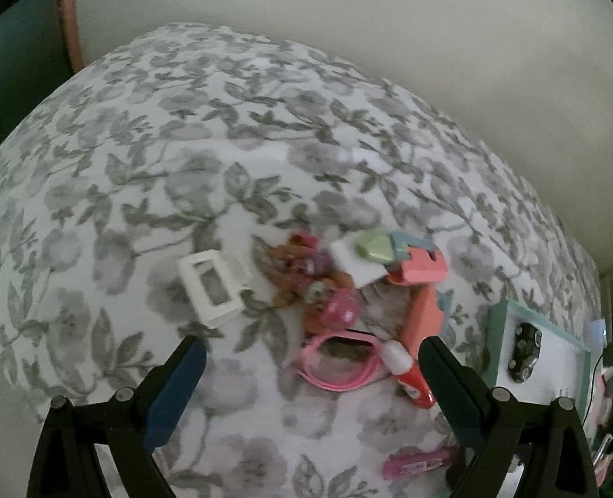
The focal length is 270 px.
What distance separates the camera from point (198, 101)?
0.30 m

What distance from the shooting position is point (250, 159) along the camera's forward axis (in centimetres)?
26.1

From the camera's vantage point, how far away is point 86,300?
6.88 inches

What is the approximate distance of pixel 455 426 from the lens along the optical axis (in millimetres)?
66

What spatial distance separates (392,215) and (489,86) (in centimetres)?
36.6

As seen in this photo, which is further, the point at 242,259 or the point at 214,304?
the point at 242,259

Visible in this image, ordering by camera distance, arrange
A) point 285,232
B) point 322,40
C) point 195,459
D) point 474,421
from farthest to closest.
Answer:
point 322,40 > point 285,232 > point 195,459 > point 474,421

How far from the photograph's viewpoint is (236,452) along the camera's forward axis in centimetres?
15.4

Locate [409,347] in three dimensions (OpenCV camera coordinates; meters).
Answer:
(0.083, 0.079, 0.194)

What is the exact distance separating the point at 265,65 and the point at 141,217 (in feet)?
1.04

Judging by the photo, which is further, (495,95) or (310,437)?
(495,95)

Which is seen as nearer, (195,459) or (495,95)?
(195,459)

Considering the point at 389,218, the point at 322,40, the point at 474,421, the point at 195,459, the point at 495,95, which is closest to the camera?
the point at 474,421

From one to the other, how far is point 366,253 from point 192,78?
36.7 centimetres

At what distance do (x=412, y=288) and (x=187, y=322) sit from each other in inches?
7.95

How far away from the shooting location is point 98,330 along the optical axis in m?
0.17

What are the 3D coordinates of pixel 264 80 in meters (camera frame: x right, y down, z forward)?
(-0.062, -0.252, 0.339)

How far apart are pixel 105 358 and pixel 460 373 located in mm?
241

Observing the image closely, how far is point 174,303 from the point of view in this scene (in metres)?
0.19

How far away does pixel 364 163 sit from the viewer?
11.33 inches

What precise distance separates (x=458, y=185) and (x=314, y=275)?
0.26 meters

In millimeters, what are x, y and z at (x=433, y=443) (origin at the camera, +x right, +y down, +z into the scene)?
(118, 177, 178)

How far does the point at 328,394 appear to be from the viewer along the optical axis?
0.19m
